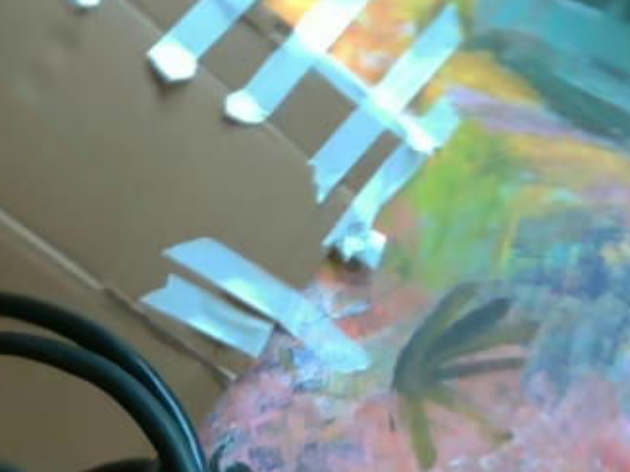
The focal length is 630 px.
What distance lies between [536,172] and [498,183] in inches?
2.51

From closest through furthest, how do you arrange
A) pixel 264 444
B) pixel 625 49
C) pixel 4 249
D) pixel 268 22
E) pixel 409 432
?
pixel 4 249 < pixel 268 22 < pixel 264 444 < pixel 409 432 < pixel 625 49

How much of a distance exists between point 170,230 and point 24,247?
0.606ft

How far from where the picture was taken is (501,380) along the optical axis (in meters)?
0.992

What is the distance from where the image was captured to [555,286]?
1.006m

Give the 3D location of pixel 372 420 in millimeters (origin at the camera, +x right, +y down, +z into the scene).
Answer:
(81, 272, 931)

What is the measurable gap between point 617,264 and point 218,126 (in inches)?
25.60

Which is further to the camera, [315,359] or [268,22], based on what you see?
[315,359]

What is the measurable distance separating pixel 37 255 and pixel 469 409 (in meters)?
0.665

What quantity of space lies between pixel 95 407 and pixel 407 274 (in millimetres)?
472

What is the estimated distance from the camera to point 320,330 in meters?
0.895

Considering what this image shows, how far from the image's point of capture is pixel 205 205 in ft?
2.654

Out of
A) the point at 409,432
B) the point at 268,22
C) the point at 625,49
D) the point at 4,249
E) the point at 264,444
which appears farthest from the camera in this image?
the point at 625,49

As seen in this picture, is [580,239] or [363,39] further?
[580,239]

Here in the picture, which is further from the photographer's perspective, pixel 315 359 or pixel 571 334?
pixel 571 334

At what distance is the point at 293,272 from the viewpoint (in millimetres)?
865

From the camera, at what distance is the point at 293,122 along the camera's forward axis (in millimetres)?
847

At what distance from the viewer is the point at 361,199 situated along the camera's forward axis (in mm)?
895

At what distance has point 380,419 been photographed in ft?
3.067

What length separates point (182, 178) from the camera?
796 millimetres

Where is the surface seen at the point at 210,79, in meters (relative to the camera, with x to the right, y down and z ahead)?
(-0.135, -0.200, 0.802)

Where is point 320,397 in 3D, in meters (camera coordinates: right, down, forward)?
(0.006, 0.233, 0.903)

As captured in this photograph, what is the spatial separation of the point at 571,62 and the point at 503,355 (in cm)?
43.8
